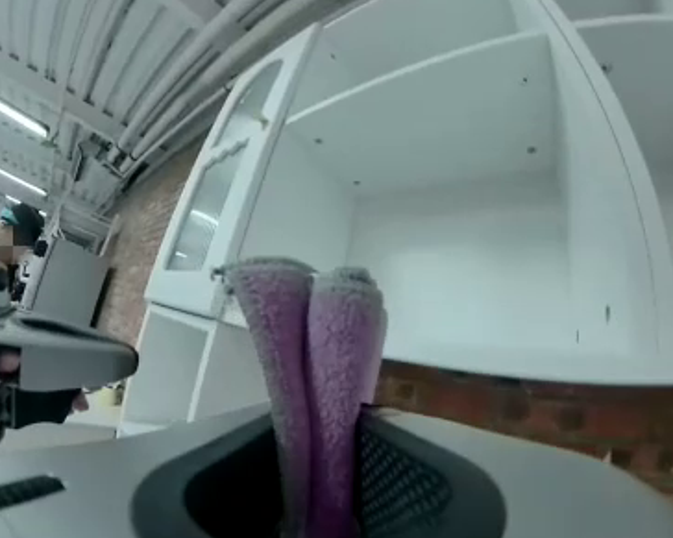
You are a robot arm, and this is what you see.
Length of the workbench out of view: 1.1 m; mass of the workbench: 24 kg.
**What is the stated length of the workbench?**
1.1 m

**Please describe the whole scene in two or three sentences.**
A dark gripper in the foreground holds a fuzzy purple textile against a backdrop of white cupboards and shelves. Brick walls are visible behind the furniture, and pipes and strip lights run along the ceiling. At the left edge, part of a person and a second grey device can be seen.

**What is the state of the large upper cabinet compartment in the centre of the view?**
Open and empty

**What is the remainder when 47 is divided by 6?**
5

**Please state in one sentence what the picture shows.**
The picture shows a close view of a gripper holding a purple fabric item in front of white cabinetry.

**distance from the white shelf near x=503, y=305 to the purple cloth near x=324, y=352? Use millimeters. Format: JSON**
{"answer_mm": 374}

